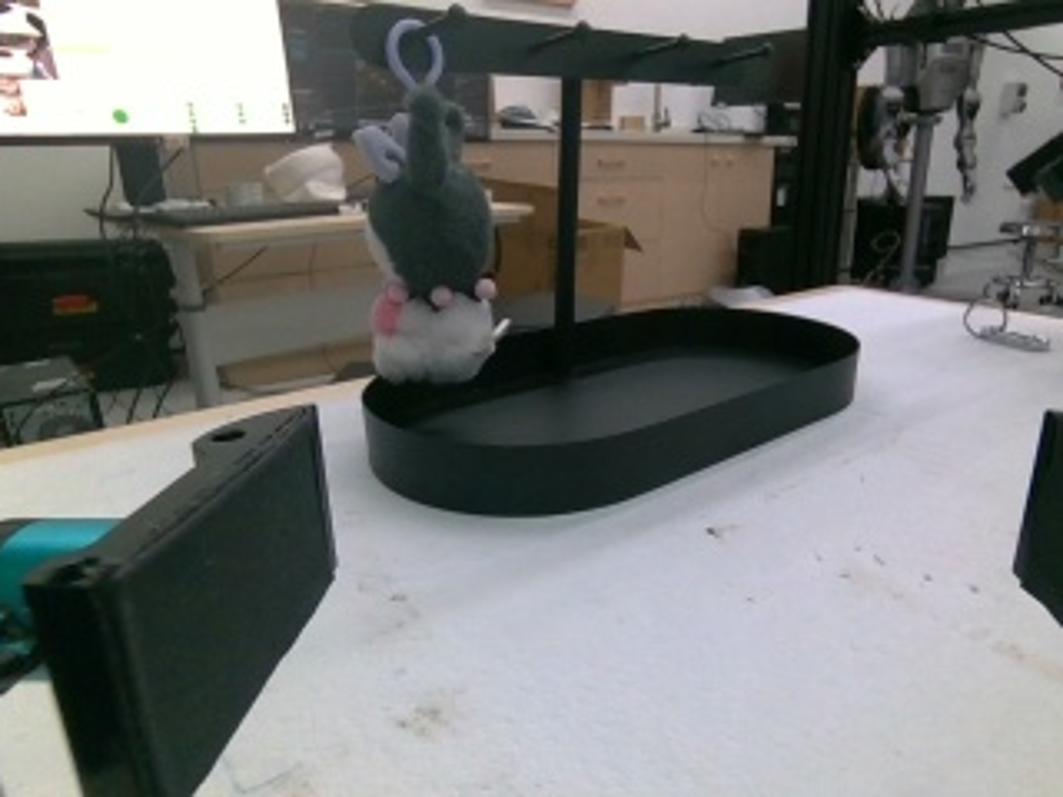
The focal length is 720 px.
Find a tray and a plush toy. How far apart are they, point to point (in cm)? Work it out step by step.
Tray: at (612, 403), depth ≈ 39.4 cm
Plush toy: at (426, 207), depth ≈ 30.4 cm
Offset in the image plane ≈ 11.6 cm
Depth offset = 39.4 − 30.4 = 9.0 cm
Straight-line distance = √(offset in the image plane² + depth offset²) = √(11.6² + 9.0²) = 14.7 cm
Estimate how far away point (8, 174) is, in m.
2.45
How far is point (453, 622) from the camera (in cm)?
21.1
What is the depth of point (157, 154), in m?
1.53
